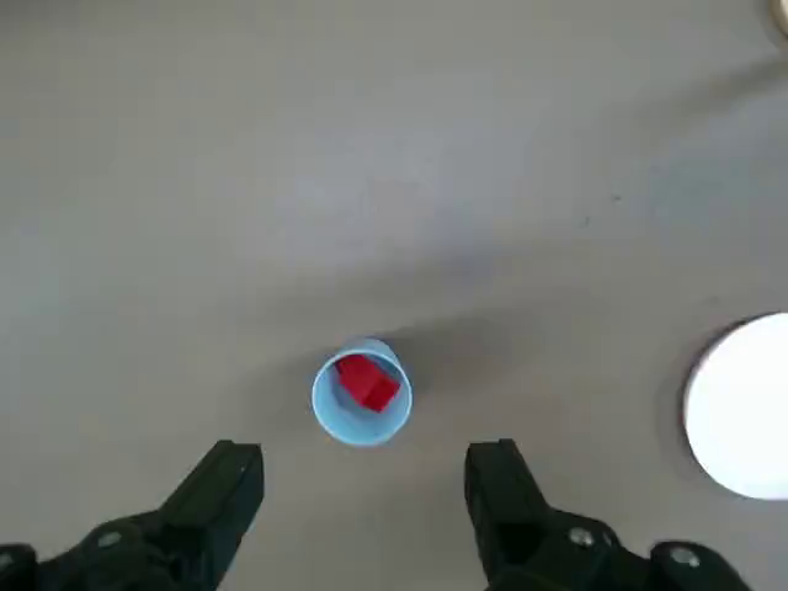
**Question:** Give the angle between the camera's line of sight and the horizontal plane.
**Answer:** About 82°

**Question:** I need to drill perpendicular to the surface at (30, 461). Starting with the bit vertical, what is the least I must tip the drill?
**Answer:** About 0°

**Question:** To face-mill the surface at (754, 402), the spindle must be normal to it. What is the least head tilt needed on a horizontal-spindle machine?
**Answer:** About 89°

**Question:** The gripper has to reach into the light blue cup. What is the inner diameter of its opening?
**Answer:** About 7cm

